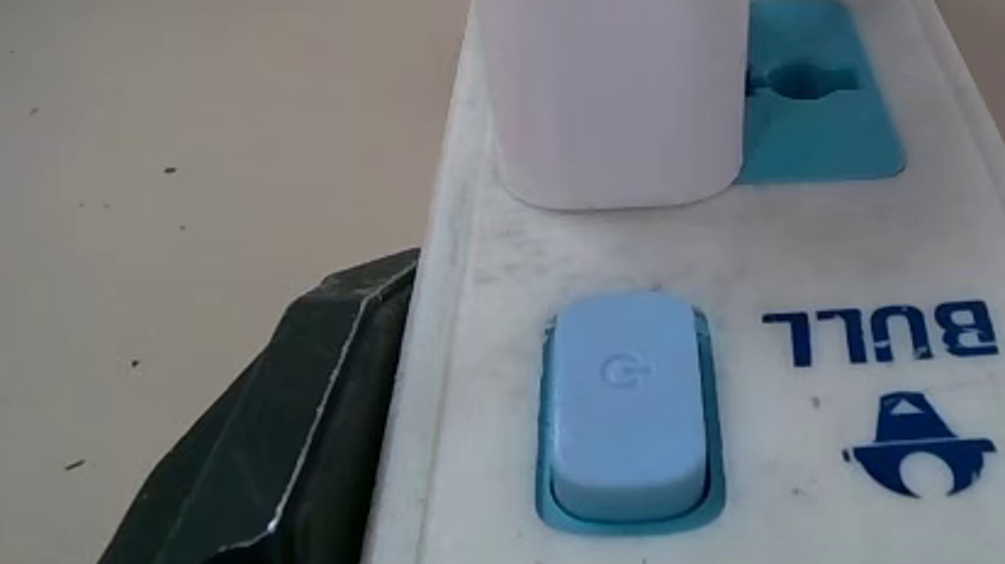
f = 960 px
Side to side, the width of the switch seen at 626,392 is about 1.1 cm.
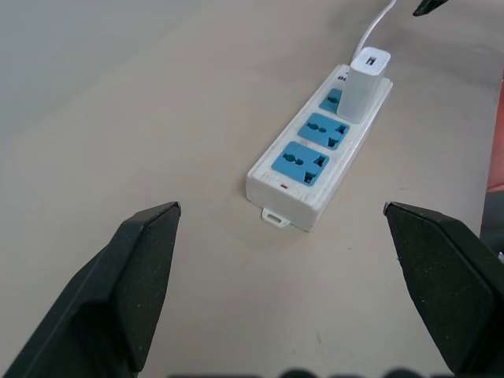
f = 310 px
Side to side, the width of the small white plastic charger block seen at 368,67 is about 2.4 cm.
